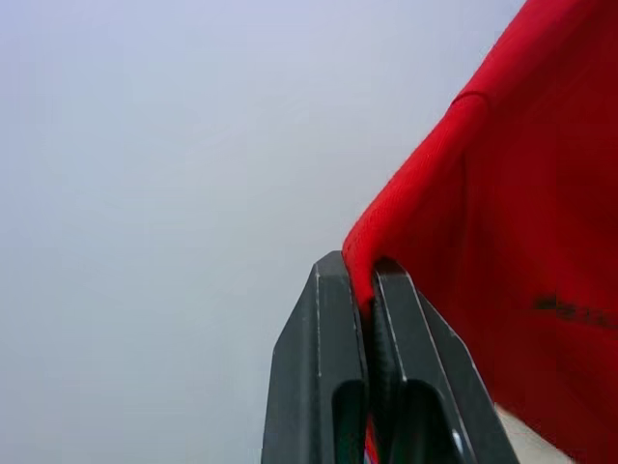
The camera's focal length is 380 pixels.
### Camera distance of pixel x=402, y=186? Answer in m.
0.084 m

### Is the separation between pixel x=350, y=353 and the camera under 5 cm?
No

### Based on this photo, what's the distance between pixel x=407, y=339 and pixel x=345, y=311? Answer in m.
0.012 m

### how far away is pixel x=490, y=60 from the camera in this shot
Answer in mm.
92 mm

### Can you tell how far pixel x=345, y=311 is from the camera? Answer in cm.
6.8 cm

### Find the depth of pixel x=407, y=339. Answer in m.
0.065 m

